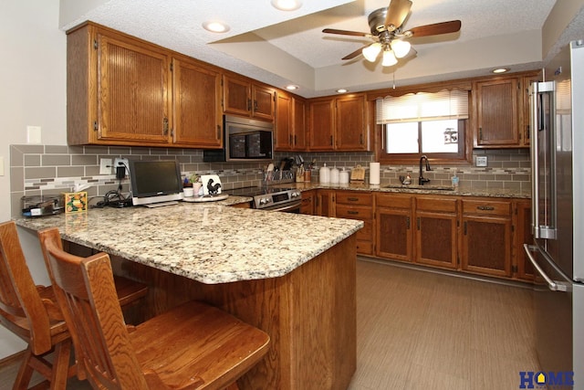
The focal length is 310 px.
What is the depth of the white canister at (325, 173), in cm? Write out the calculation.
Edge pixels: (324, 163), (324, 184)
Real span ≈ 30.7 cm
Apparent span = 184 - 163 = 21 px
Distance from the camera = focal length × real span / apparent span = 310 × 30.7 / 21 = 453.2 cm
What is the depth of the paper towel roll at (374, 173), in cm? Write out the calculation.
Edge pixels: (374, 161), (374, 185)
Real span ≈ 31.1 cm
Apparent span = 185 - 161 = 24 px
Distance from the camera = focal length × real span / apparent span = 310 × 31.1 / 24 = 401.7 cm
